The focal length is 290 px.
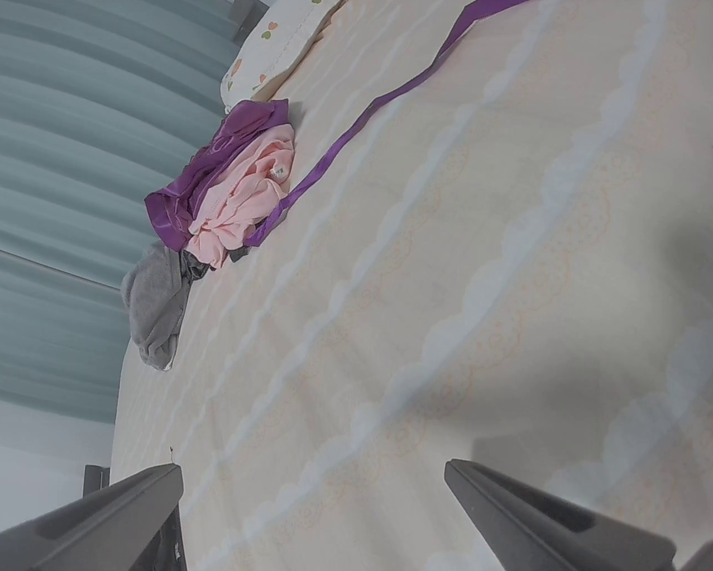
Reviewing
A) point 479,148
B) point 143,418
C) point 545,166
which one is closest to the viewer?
point 545,166

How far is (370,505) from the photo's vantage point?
0.12 m

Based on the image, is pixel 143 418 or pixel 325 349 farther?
pixel 143 418

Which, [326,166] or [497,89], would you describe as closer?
[497,89]

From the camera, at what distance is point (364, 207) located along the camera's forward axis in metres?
0.20

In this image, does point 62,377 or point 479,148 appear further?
point 62,377

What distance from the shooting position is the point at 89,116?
3.041 feet

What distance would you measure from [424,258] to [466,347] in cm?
5.3

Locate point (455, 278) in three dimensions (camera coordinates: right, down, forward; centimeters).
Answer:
(4.6, -0.4, 13.5)

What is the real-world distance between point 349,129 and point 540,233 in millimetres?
199

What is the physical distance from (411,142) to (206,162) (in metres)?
0.26

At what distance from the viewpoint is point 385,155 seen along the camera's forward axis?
0.21 metres

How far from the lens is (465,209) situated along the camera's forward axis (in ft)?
0.47

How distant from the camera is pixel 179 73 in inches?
41.60

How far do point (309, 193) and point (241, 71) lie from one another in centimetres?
49.2

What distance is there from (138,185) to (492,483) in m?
1.74

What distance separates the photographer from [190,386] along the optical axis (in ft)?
1.10

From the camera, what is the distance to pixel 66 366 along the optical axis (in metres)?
1.47

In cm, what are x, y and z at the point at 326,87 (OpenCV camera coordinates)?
(-3.1, -25.8, 34.5)

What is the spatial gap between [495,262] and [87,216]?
185.1cm

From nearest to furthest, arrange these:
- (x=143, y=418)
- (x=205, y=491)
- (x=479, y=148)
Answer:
(x=479, y=148), (x=205, y=491), (x=143, y=418)

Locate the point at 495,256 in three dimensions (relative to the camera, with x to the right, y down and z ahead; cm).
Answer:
(6.1, -1.4, 12.5)

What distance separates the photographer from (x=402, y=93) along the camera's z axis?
220mm
